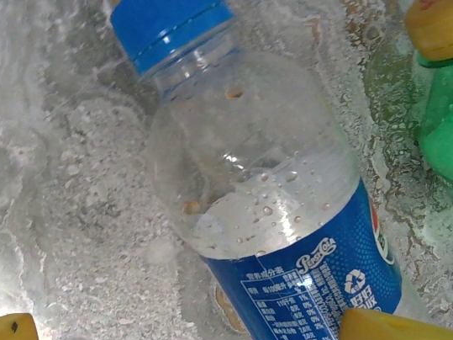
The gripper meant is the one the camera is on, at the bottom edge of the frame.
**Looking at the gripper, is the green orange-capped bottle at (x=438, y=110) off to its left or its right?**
right

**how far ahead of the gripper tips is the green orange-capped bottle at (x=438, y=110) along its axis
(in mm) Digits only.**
86

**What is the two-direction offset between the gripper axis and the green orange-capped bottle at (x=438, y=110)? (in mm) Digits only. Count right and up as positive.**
(117, 46)

